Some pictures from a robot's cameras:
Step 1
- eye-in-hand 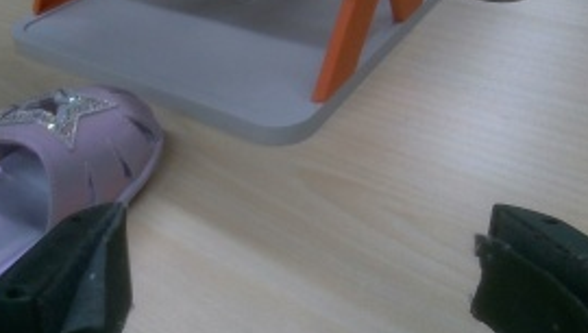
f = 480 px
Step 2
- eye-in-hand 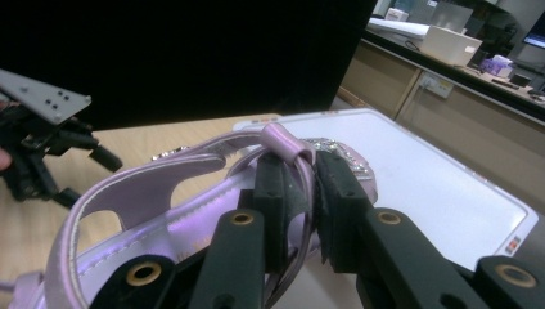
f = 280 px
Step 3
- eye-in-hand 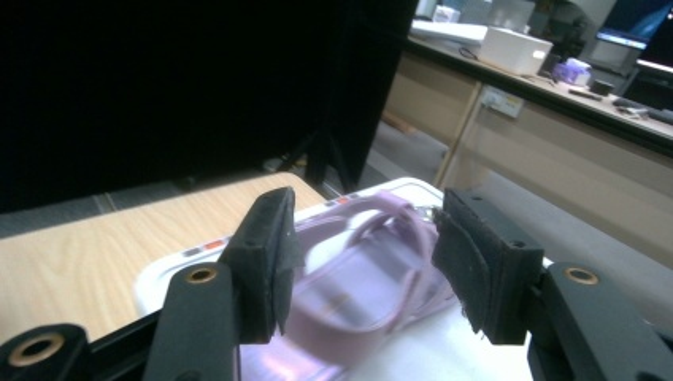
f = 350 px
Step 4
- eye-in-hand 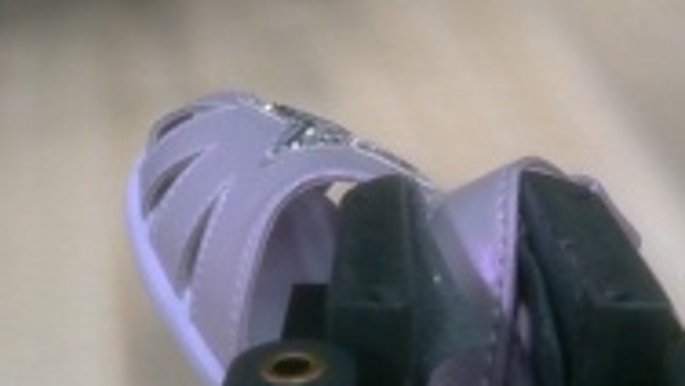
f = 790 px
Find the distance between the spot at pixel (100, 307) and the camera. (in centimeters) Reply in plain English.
The camera is separated from the spot at pixel (100, 307) by 22.4 cm.

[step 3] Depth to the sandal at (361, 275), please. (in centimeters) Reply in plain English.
The z-distance from the camera to the sandal at (361, 275) is 19.5 cm.

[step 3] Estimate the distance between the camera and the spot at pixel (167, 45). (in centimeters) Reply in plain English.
The distance from the camera to the spot at pixel (167, 45) comes out to 101.3 cm.

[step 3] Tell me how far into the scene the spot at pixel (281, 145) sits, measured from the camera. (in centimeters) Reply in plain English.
Looking through the camera, the spot at pixel (281, 145) is about 150.2 cm away.

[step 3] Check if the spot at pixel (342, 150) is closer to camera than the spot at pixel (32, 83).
No

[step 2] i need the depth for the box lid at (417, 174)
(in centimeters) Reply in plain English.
The distance from the camera to the box lid at (417, 174) comes out to 30.4 cm.

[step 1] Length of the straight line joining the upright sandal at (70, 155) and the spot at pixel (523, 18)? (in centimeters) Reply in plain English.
From the upright sandal at (70, 155) to the spot at pixel (523, 18) it is 31.9 cm.

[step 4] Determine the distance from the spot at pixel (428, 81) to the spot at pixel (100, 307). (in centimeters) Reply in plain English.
The 3D distance between the spot at pixel (428, 81) and the spot at pixel (100, 307) comes to 12.6 cm.

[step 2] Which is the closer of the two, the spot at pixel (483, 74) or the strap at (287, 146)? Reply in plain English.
Weighing the spot at pixel (483, 74) against the strap at (287, 146) for camera distance, the nearer is the strap at (287, 146).

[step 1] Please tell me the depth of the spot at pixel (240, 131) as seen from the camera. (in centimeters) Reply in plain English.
The distance from the camera to the spot at pixel (240, 131) comes out to 24.8 cm.

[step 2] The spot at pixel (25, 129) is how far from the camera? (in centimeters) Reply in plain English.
As far as I can tell, the spot at pixel (25, 129) is 29.0 cm from the camera.

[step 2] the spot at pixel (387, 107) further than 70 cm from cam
Yes

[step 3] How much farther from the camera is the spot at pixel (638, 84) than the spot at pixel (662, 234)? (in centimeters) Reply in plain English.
Subtracting the depth of the spot at pixel (662, 234) from that of the spot at pixel (638, 84) gives 198.7 cm.

